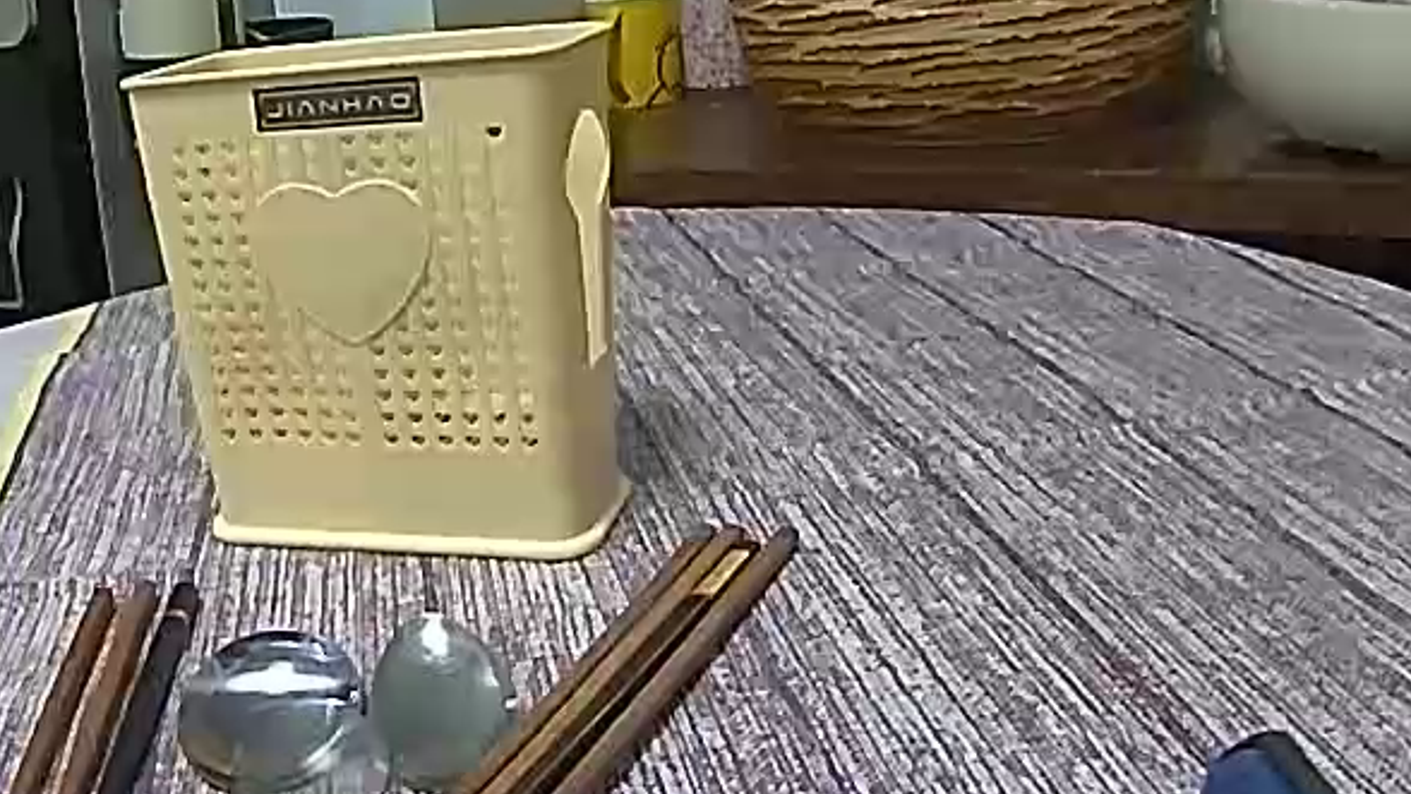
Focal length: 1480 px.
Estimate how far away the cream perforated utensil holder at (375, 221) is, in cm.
46.2
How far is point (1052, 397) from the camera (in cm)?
54.0
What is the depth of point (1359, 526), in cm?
40.5
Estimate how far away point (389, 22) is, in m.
1.19
